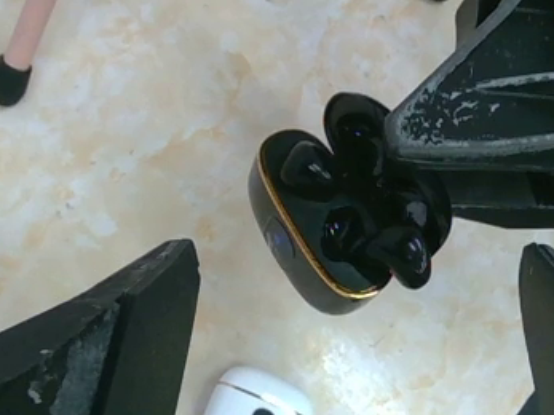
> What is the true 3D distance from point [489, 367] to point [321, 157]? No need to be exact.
28 centimeters.
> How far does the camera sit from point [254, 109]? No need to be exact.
44 centimeters.
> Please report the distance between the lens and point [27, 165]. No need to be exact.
39 centimeters.
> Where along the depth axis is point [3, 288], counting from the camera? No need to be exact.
37 centimeters.
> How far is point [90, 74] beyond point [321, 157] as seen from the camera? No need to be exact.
22 centimeters.
